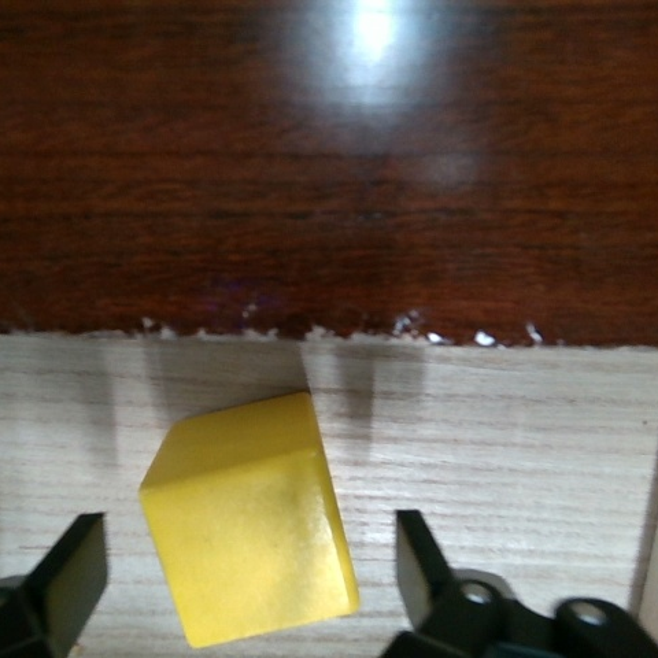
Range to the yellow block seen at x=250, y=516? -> 133 millimeters
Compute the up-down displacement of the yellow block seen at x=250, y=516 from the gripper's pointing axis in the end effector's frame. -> up by 17 millimeters
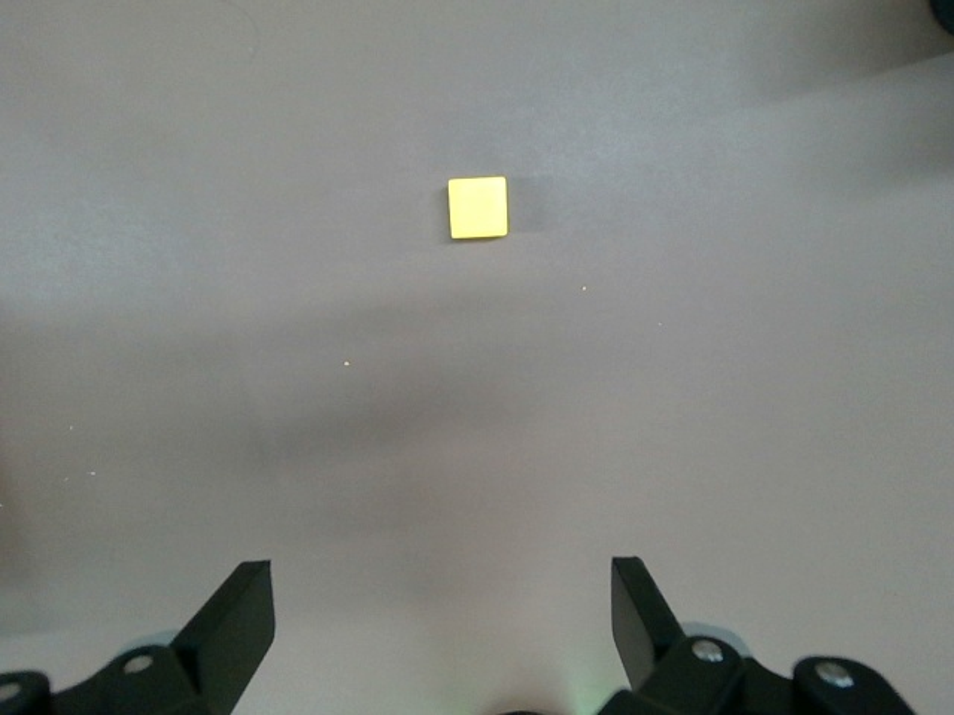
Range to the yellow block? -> 494 millimeters
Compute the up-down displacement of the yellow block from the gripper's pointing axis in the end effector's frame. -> up by 151 millimeters
